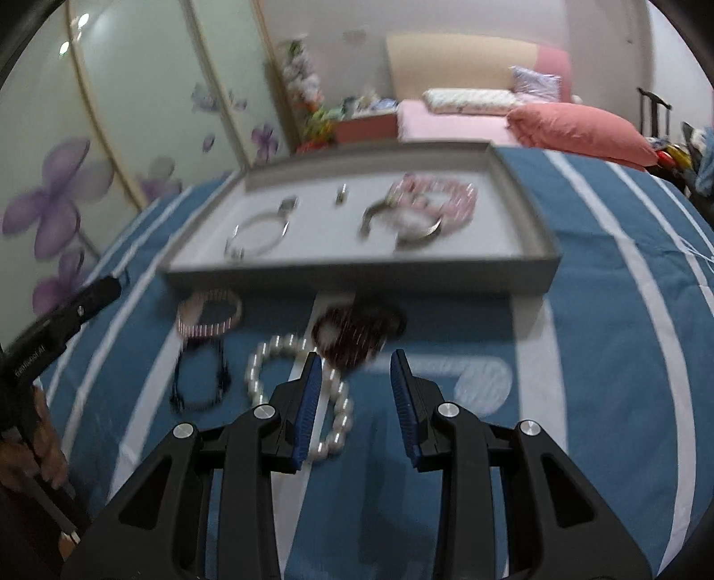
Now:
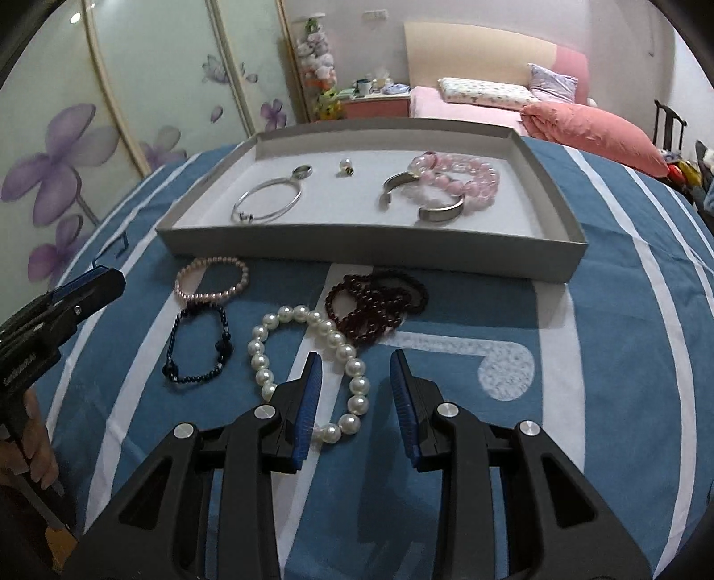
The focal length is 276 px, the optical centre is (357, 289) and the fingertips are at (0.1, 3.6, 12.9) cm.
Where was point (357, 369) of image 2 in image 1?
[341, 393]
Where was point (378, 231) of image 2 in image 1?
[358, 260]
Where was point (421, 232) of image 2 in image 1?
[398, 258]
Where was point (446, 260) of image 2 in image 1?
[422, 285]
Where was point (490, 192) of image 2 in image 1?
[467, 211]
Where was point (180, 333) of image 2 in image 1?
[183, 365]
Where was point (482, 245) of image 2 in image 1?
[458, 266]
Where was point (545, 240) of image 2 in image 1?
[519, 256]
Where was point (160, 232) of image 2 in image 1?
[159, 268]
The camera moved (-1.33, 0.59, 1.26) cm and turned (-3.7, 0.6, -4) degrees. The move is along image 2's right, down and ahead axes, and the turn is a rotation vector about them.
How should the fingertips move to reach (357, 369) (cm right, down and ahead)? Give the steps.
In image 1: (341, 393)
Lens distortion: small
Without the rotation = (341, 393) rotated by (3.7, -0.6, 4) degrees = (332, 372)
Disparity in x = 332 - 357 = -25 px
Pixels from centre = 332 - 357 = -25 px
Depth = (focal length * move right - pixels from centre * move ahead) / disparity = (276 * (-1.33) - (-25) * 1.26) / (-25) = (-367.08 - (-31.5)) / (-25) = -335.58 / (-25) = 13.4 cm
Right of the camera = (x - centre x) * depth / focal length = (357 - 357) * 13.4 / 276 = 0.0 cm
Down from the camera = (y - centre y) * depth / focal length = (369 - 289) * 13.4 / 276 = 3.9 cm
Offset = (right, down, depth) - fingertips = (0.0, 3.9, 13.4) - (0.1, 3.6, 12.9) = (-0.1, 0.3, 0.5) cm
Between the fingers? yes
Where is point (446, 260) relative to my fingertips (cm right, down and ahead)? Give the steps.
In image 1: (422, 285)
Lens distortion: too large to triangulate
Estimated depth: about 15.2 cm
Right of the camera: about 5.2 cm
Down from the camera: about -1.7 cm
Offset = (right, down, depth) - fingertips = (5.2, -1.7, 15.2) - (0.1, 3.6, 12.9) = (5.1, -5.3, 2.3) cm
Between the fingers? no
